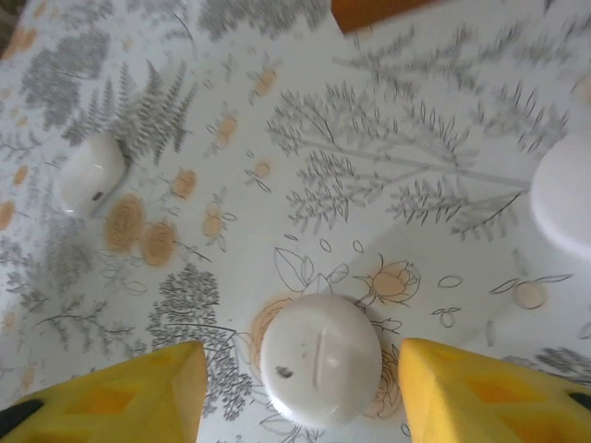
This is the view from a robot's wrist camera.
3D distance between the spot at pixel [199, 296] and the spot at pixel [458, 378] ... 15.0 cm
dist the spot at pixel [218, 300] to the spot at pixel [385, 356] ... 9.0 cm
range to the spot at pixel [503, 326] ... 12.4 cm
